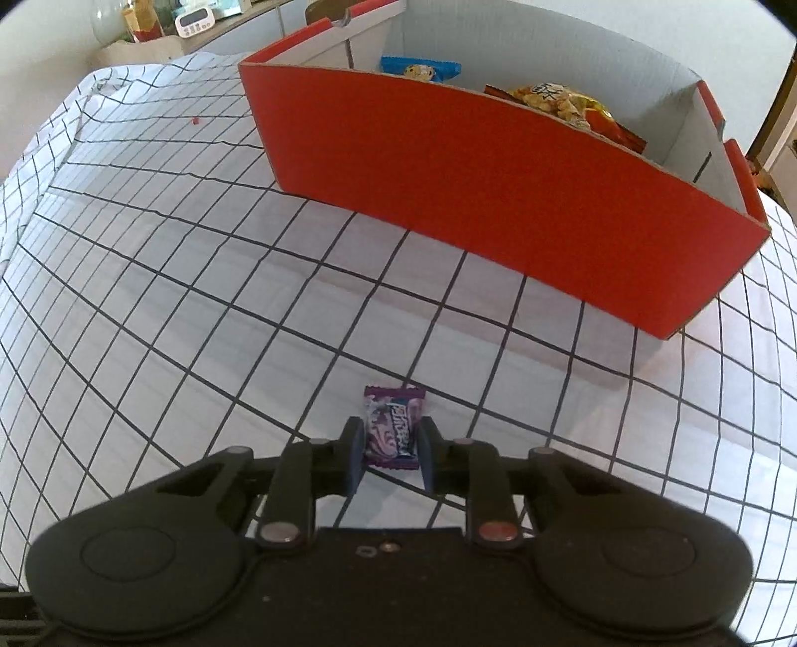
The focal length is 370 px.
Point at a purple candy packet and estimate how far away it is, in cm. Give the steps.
Location: (391, 427)
Edges: (390, 468), (395, 388)
Size in pixels = √((395 − 390)² + (468 − 388)²) = 80 px
Actual size ≈ 3.3 cm
Depth = focal length × actual size / size in pixels = 370 × 3.3 / 80 = 15.3 cm
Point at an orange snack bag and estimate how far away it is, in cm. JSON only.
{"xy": [563, 104], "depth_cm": 19.1}
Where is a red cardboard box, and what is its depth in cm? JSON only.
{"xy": [498, 198], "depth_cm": 16.3}
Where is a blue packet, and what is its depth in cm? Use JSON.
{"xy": [421, 69], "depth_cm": 24.1}
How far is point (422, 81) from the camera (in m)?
0.122
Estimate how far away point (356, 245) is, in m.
0.221
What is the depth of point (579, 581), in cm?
4.1
